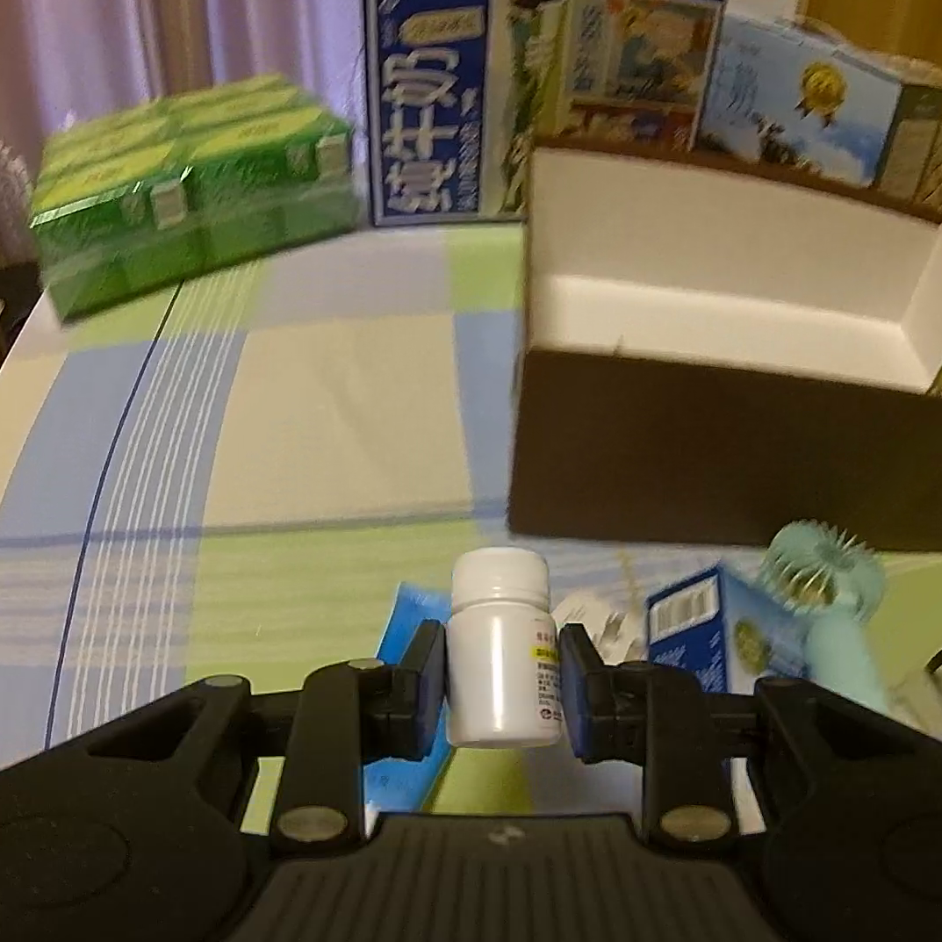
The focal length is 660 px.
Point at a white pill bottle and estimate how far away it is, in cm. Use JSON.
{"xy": [499, 648], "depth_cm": 13.9}
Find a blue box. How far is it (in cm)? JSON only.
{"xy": [707, 631], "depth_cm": 22.8}
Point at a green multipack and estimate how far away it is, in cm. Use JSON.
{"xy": [188, 182], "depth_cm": 40.3}
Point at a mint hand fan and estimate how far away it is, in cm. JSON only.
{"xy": [821, 586], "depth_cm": 26.8}
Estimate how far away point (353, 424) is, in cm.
37.6
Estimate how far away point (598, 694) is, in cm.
10.7
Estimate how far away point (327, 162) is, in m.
0.453
